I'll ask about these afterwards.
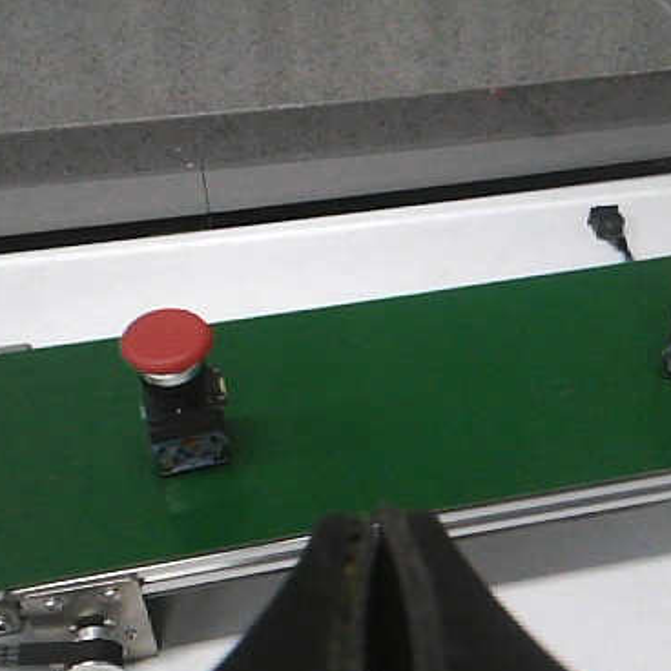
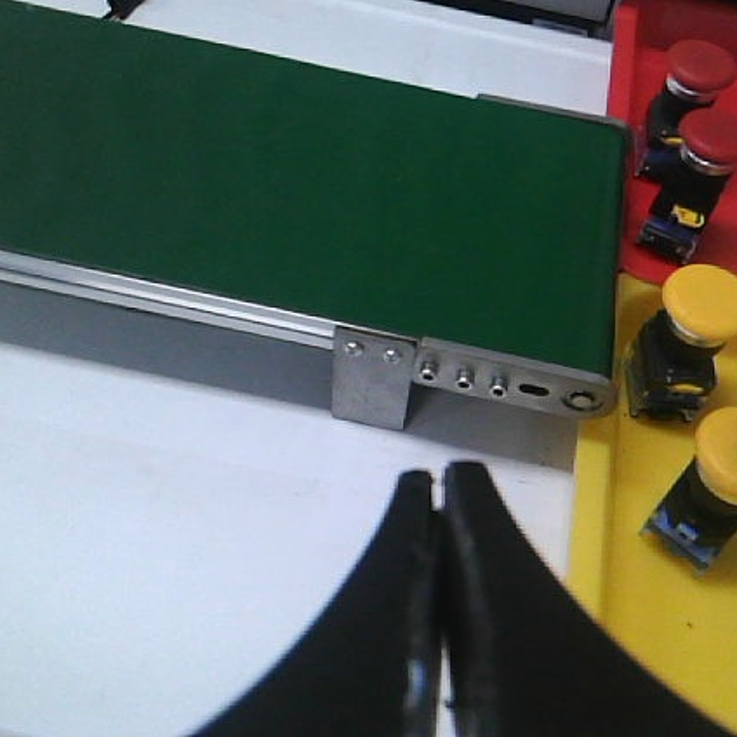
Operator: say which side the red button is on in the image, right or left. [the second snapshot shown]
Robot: right
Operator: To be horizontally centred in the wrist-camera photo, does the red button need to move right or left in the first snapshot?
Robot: right
